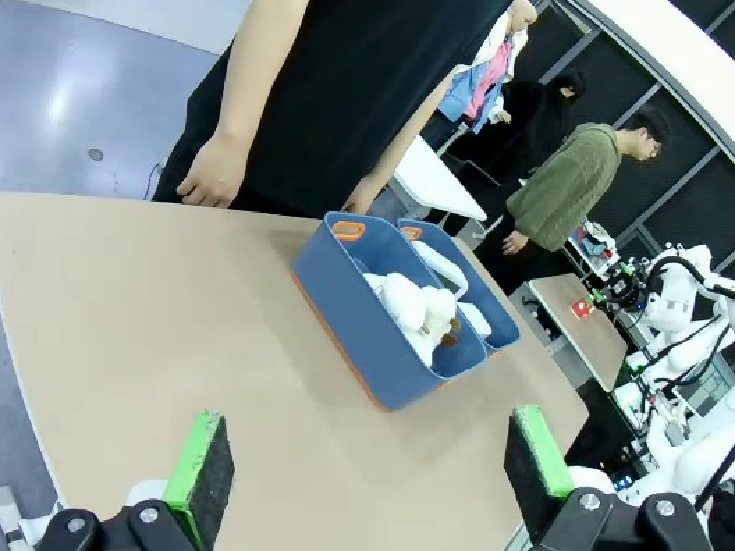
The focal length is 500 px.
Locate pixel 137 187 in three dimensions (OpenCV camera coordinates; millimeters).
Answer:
(-924, -358, 1865)

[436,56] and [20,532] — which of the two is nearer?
[436,56]

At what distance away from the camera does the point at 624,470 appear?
74.06 inches

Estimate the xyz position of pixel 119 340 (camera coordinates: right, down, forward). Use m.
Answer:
(-0.230, 0.059, 0.426)

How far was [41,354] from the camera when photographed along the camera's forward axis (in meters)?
0.357

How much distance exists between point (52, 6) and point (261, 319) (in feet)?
9.320

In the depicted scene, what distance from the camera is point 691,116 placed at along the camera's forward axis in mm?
3776

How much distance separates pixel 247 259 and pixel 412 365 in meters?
0.252

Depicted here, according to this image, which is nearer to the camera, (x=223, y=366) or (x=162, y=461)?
(x=162, y=461)

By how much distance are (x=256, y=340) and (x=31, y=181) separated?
1.476 m

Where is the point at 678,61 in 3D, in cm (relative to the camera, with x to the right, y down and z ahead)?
(285.7, -198.8, 374.3)

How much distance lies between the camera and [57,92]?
185.6 cm

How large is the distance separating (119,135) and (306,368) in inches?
74.05

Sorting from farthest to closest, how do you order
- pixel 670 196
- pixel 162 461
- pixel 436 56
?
pixel 670 196 > pixel 436 56 > pixel 162 461

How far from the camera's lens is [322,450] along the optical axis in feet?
1.685

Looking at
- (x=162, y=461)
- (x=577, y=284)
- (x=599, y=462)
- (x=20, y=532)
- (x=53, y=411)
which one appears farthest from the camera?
(x=577, y=284)

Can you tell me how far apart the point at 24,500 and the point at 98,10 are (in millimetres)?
2844

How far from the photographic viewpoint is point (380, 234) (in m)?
0.805

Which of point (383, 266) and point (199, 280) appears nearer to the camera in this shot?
point (199, 280)

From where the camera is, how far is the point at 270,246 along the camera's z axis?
69.7 cm

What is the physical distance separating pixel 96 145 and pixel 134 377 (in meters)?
1.815

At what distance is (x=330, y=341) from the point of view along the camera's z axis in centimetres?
65.1

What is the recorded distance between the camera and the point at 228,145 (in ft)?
2.062
